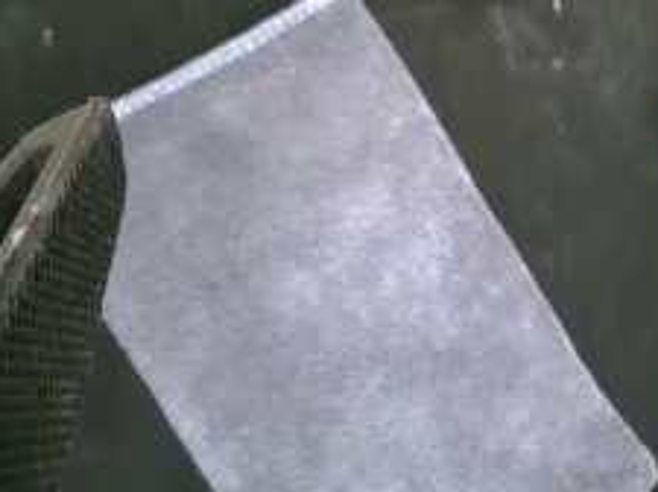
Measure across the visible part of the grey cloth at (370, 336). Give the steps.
Real size ≈ 11.1 cm
Edge pixels: (191, 451), (512, 247)
Apparent size = sqrt((512 - 191)^2 + (451 - 247)^2) = 380 px
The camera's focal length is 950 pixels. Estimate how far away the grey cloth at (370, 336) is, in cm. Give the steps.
Depth = focal length * real size / apparent size = 950 * 11.1 / 380 = 27.8 cm
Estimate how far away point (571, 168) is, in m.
0.320
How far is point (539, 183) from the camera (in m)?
0.313
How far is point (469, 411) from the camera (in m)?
0.266
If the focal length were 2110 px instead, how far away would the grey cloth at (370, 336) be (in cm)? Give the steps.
Depth = focal length * real size / apparent size = 2110 * 11.1 / 380 = 61.6 cm
